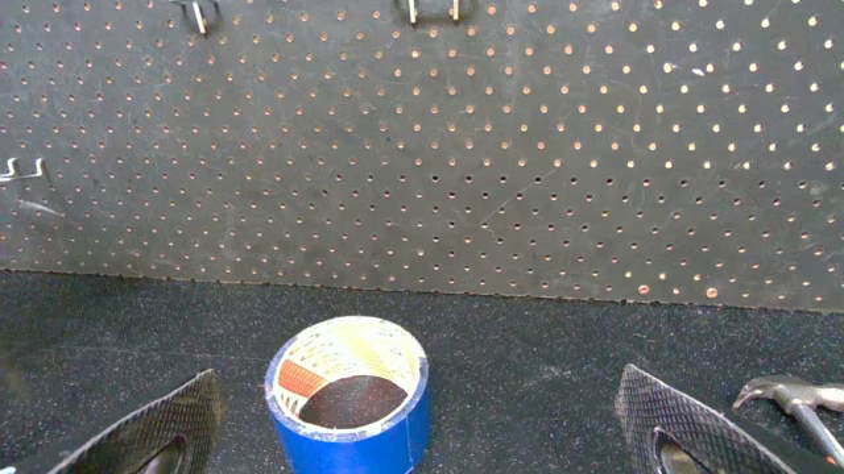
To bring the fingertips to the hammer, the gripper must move 223 millimetres to the right, 128 millimetres down and 112 millimetres forward.
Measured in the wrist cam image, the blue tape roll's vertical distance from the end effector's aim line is 116 millimetres down.
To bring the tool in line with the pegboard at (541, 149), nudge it right.
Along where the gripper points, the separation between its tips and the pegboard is 231 millimetres.
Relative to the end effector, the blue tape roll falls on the left.
